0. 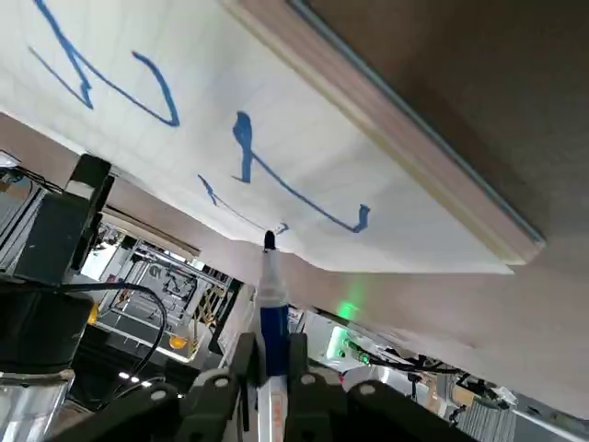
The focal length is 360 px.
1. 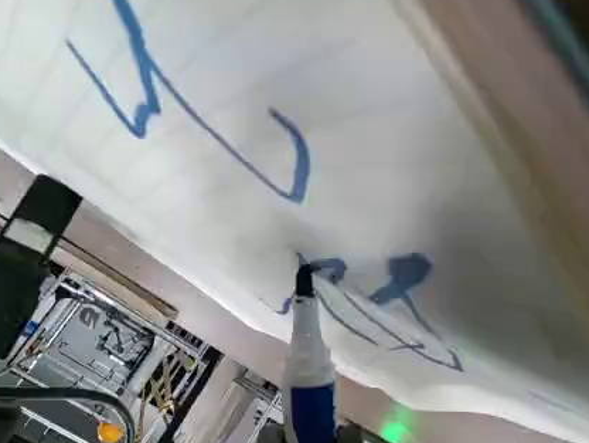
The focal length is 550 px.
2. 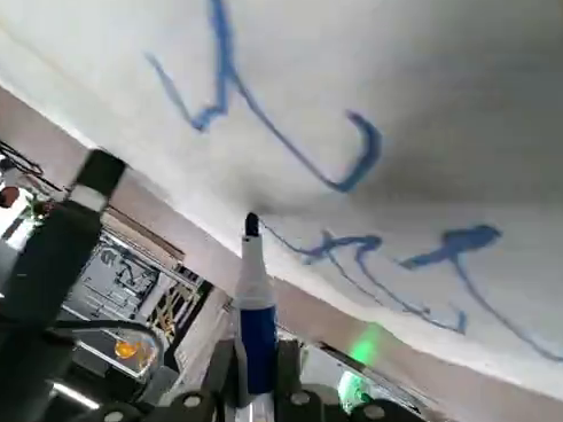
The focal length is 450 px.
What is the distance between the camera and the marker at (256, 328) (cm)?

approximately 13.8 cm

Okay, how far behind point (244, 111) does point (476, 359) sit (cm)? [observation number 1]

approximately 4.2 cm

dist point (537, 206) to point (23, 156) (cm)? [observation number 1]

approximately 23.0 cm

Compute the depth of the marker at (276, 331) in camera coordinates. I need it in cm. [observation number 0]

approximately 13.9 cm

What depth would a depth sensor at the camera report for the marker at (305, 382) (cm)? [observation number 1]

approximately 13.5 cm

